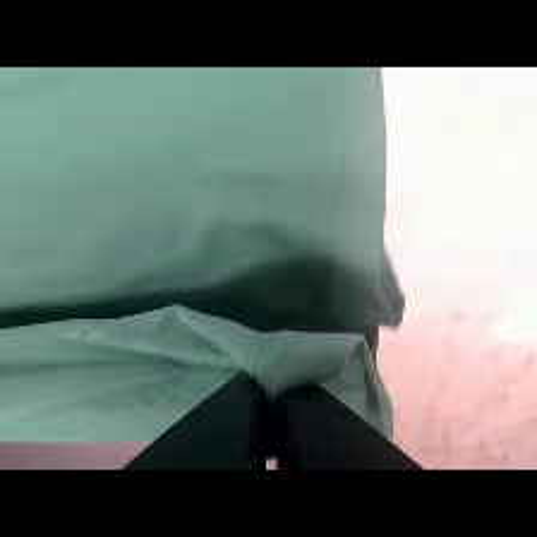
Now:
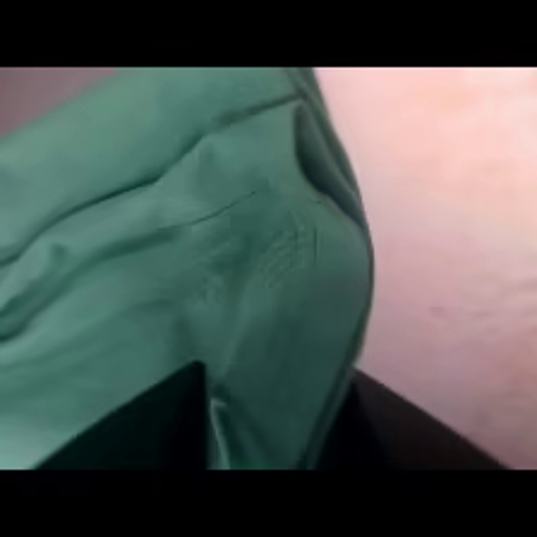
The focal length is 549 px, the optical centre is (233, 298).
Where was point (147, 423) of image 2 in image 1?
on the gripper
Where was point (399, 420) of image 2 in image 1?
on the gripper
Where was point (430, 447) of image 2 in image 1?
on the gripper
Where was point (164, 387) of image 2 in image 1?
on the gripper
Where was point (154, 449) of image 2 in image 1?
on the gripper
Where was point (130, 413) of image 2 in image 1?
on the gripper
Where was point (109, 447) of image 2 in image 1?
on the gripper
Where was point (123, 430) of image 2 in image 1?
on the gripper
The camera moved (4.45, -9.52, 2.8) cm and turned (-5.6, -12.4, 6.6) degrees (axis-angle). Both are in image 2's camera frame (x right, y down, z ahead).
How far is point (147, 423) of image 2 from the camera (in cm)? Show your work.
Match in image 1: it moves with the camera, so can't triangulate
Depth ≈ 11.8 cm
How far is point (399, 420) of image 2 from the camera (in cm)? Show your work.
Match in image 1: it moves with the camera, so can't triangulate
Depth ≈ 12.1 cm
